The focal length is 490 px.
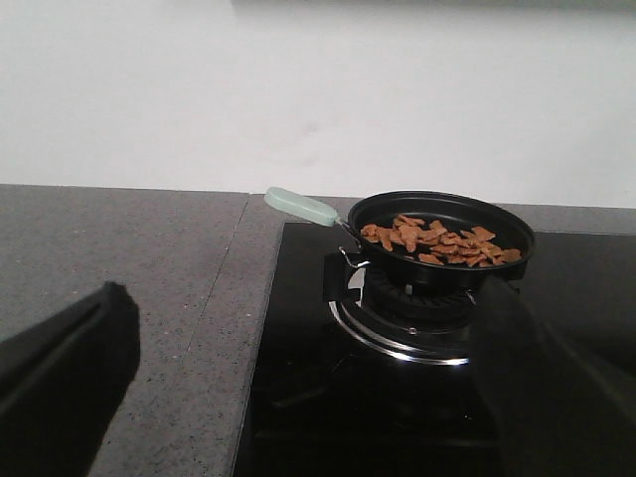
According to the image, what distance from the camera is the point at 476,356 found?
99 millimetres

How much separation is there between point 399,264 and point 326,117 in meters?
0.344

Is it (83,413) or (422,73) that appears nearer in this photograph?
(83,413)

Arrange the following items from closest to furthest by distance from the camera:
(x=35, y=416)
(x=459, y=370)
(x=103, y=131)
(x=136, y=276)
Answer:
(x=35, y=416) < (x=459, y=370) < (x=136, y=276) < (x=103, y=131)

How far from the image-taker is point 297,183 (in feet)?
2.361

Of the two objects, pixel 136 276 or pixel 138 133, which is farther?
pixel 138 133

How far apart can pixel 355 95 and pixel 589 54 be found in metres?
0.304

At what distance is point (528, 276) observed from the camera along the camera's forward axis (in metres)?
0.535

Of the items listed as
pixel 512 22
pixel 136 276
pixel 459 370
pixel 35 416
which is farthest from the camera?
pixel 512 22

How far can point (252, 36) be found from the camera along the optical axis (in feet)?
2.053

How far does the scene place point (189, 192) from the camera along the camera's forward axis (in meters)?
0.721

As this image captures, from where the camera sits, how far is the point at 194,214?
25.80 inches

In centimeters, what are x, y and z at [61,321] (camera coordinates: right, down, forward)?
(-4.1, 1.7, 7.9)

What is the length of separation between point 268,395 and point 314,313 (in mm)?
107

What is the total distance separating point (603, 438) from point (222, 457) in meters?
0.302

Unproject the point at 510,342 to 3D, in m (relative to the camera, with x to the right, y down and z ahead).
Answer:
(0.035, 0.023, 0.089)

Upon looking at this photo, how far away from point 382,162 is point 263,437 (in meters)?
0.454

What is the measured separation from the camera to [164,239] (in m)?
0.588

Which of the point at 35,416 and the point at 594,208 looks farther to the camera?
the point at 594,208

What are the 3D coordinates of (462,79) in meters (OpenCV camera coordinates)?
(0.191, -0.181, 0.649)

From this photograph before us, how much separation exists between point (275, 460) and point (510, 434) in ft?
0.873

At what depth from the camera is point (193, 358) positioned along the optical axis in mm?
404

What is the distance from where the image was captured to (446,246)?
428 millimetres
